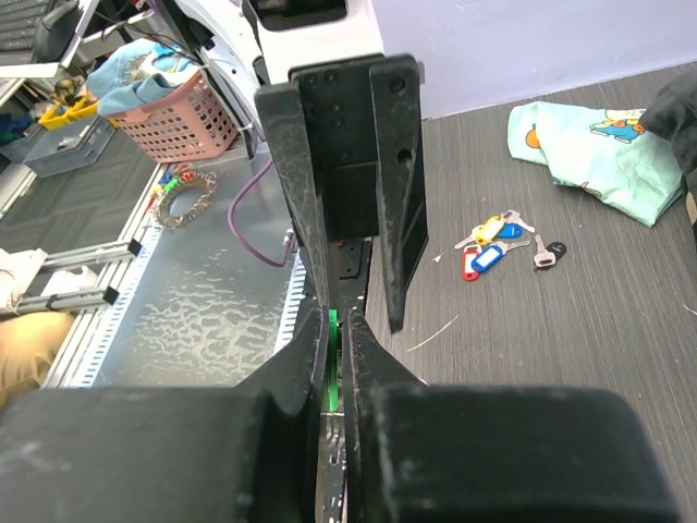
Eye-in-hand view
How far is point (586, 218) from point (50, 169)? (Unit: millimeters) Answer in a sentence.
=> The 3D distance between point (586, 218) and point (50, 169) comes to 3870 millimetres.
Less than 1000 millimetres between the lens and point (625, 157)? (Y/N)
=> Y
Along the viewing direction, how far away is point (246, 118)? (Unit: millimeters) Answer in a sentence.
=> From the viewpoint of this photo, point (246, 118) is 900 millimetres away.
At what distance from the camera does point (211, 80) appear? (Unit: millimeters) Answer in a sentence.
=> Point (211, 80) sits 830 millimetres from the camera.
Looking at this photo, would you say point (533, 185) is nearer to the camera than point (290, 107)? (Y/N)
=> N
